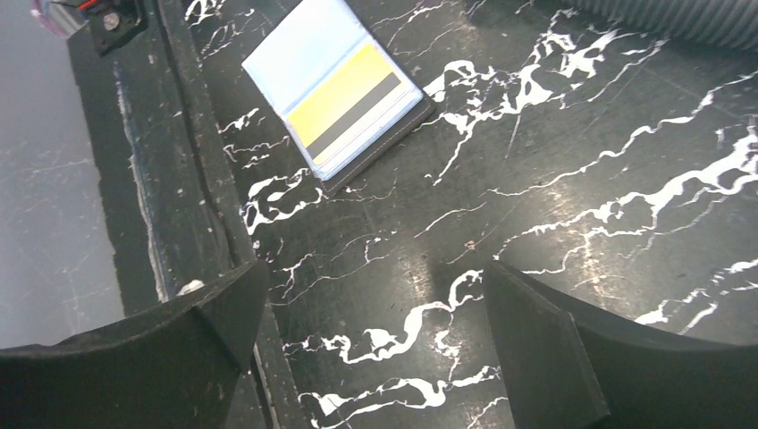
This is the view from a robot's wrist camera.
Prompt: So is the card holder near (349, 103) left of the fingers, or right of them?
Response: left

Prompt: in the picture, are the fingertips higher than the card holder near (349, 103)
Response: no

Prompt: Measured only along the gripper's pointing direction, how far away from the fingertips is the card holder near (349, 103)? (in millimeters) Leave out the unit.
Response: 168

